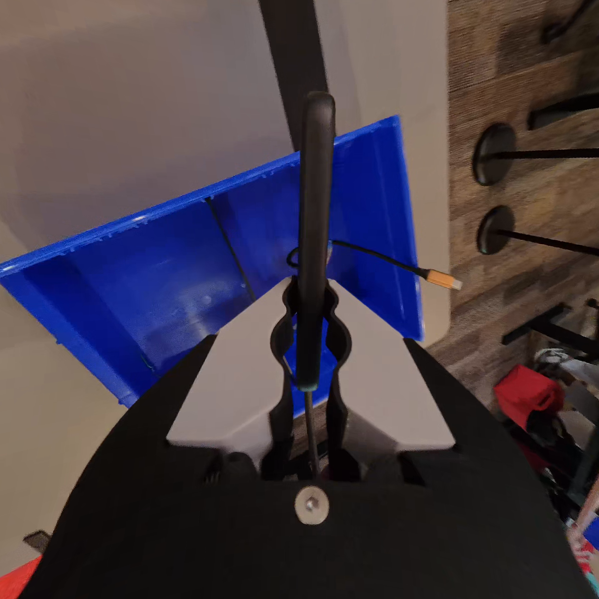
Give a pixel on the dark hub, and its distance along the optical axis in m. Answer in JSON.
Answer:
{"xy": [314, 227], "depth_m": 0.104}

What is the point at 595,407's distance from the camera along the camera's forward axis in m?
1.882

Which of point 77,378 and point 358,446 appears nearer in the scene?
point 358,446

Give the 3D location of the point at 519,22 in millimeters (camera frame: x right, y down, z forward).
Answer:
(837, -1040, 1083)

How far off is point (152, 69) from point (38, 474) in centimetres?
41.2

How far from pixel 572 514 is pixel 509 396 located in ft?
3.144

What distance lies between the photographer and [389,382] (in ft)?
0.251

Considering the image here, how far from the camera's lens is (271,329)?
3.82 inches

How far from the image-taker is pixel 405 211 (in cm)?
23.6

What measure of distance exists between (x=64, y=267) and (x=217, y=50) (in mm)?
215

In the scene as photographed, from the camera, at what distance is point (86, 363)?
0.789 ft

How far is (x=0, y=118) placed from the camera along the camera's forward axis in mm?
210

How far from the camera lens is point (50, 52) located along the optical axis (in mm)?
208

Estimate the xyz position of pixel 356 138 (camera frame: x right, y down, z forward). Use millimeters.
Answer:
(50, -136, 247)

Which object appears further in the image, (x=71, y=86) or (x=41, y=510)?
(x=41, y=510)

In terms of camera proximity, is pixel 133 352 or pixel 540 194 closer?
pixel 133 352

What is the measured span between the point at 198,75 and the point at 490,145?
1.400 meters

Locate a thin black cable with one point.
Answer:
[395, 261]

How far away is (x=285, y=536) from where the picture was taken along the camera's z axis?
44mm
